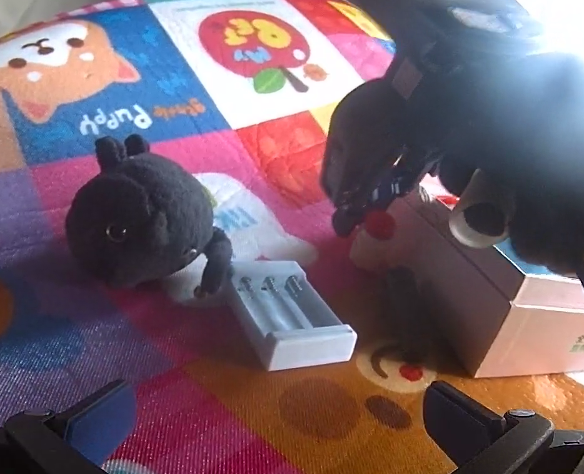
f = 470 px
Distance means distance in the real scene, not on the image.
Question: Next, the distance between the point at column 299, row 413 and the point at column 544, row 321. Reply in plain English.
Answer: Straight-line distance, the point at column 299, row 413 to the point at column 544, row 321: 0.151 m.

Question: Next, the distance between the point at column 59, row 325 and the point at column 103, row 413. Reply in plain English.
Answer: Straight-line distance, the point at column 59, row 325 to the point at column 103, row 413: 0.119 m.

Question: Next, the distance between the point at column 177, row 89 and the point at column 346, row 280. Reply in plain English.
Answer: Straight-line distance, the point at column 177, row 89 to the point at column 346, row 280: 0.242 m.

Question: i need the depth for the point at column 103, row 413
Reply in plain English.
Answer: The range from the camera to the point at column 103, row 413 is 0.109 m.

